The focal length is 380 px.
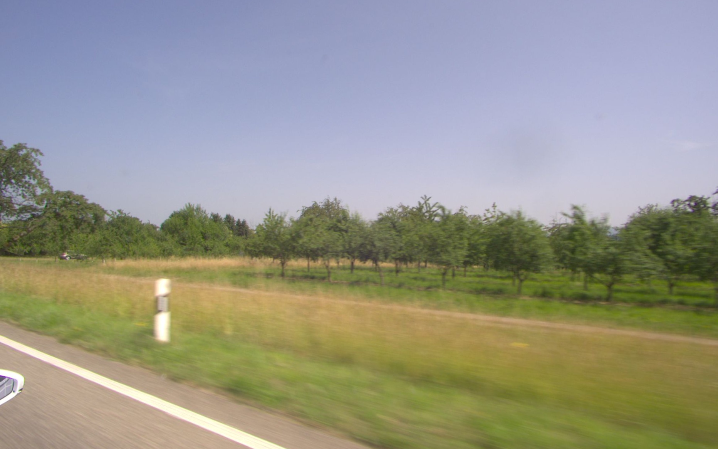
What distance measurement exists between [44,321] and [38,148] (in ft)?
64.9

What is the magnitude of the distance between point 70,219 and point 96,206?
2.17 meters

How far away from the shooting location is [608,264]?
18.0 m

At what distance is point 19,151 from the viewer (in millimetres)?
20059

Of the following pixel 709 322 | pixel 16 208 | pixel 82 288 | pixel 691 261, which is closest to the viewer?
pixel 82 288

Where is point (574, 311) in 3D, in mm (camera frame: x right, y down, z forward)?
(9524, 3697, 16710)

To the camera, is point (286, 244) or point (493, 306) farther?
point (286, 244)

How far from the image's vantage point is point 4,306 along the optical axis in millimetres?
7086

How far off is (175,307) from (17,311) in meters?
2.52

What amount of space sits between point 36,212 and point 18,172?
4.71 m

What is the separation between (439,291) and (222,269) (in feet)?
72.6

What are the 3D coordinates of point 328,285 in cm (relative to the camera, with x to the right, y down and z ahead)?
(-189, 362, 2335)

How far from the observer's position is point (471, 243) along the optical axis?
3049 centimetres

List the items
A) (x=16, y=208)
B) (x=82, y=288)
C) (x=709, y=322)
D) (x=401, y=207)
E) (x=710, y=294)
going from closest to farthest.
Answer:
(x=82, y=288)
(x=709, y=322)
(x=710, y=294)
(x=16, y=208)
(x=401, y=207)

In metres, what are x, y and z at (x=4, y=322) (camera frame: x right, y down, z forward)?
(-5.97, 1.58, 6.34)

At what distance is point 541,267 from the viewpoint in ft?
62.7

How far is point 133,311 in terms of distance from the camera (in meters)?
8.09

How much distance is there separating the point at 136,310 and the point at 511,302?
1562 centimetres

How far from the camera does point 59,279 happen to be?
10.5 metres

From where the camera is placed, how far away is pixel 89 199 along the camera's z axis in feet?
86.8

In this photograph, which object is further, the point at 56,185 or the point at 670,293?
the point at 56,185

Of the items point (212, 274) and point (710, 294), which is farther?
point (212, 274)

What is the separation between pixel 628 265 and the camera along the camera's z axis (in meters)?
17.4
